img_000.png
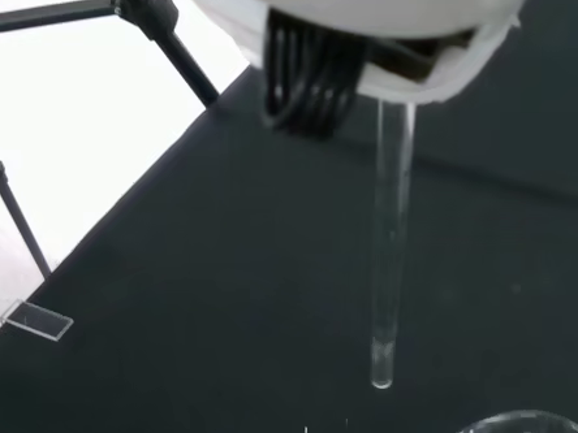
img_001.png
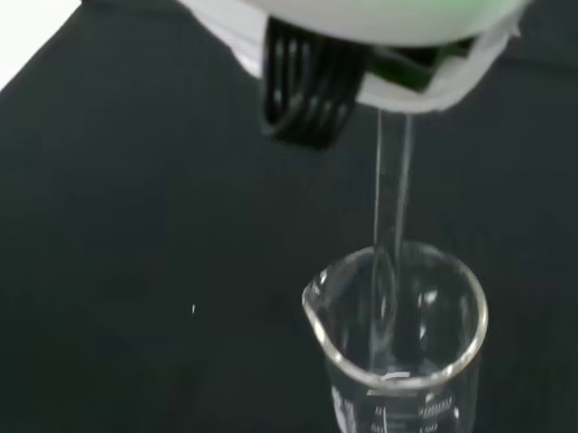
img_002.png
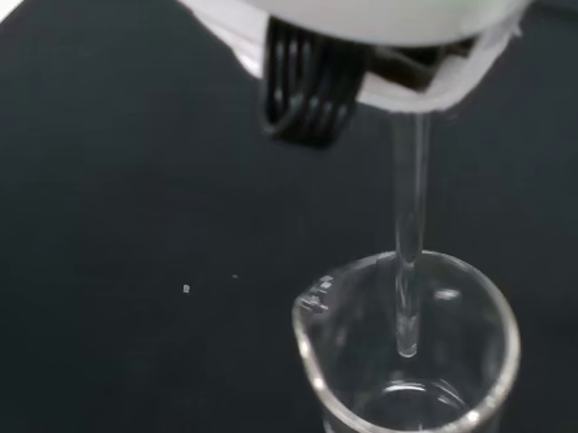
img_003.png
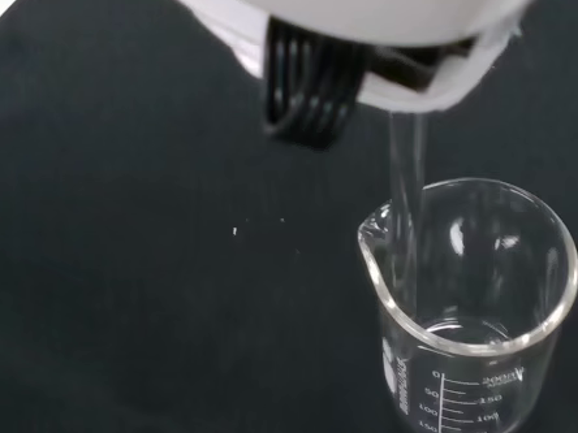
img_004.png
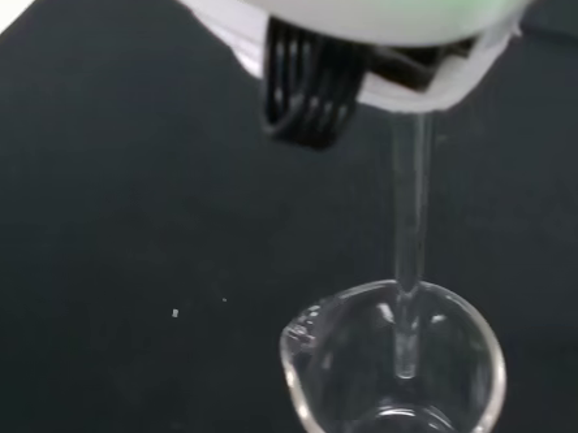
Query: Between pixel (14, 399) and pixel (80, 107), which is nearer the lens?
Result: Pixel (14, 399)
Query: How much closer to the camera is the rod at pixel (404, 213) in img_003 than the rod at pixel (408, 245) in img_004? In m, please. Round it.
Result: 0.1 meters
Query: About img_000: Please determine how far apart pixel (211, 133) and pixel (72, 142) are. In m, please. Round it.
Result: Around 1.3 meters
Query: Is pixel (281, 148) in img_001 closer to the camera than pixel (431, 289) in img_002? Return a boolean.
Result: False
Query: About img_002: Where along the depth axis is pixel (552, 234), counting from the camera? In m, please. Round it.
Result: Around 0.4 meters
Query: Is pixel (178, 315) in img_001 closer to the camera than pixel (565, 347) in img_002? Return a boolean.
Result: False
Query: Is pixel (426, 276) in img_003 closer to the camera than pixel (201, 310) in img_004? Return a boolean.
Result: True
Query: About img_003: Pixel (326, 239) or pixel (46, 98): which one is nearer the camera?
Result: Pixel (326, 239)
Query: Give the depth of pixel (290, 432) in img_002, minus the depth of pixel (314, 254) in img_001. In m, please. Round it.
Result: -0.1 meters
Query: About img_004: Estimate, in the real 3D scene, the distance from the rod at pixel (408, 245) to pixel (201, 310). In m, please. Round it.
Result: Around 0.1 meters
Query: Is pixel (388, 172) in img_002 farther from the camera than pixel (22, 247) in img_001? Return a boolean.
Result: False
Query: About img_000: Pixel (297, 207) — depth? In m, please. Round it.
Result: Around 0.6 meters
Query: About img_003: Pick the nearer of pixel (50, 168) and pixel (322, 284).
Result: Pixel (322, 284)
